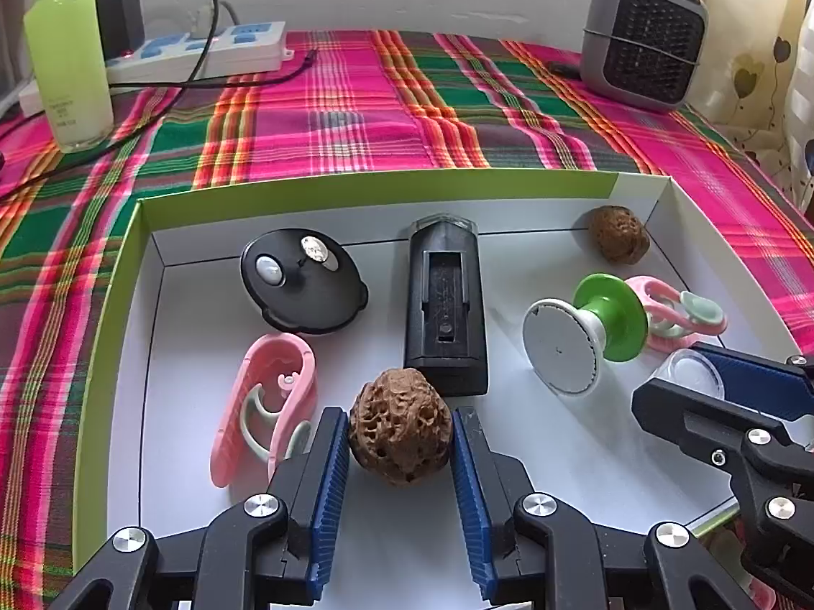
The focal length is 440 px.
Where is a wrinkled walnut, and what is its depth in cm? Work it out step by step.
Position in the image: (400, 421)
Edges: (367, 384), (430, 473)
Size in pixels = √((430 - 367)² + (473 - 384)²) = 109 px
Actual size ≈ 2.8 cm
Depth = focal length · actual size / size in pixels = 440 · 2.8 / 109 = 11.3 cm
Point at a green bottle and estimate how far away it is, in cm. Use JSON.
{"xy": [84, 106], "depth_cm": 20.7}
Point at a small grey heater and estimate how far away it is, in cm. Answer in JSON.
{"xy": [643, 25], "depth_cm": 27.9}
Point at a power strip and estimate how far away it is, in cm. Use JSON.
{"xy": [248, 48], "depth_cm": 28.7}
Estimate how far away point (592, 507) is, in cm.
11.8
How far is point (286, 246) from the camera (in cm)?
14.2
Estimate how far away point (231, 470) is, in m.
0.111
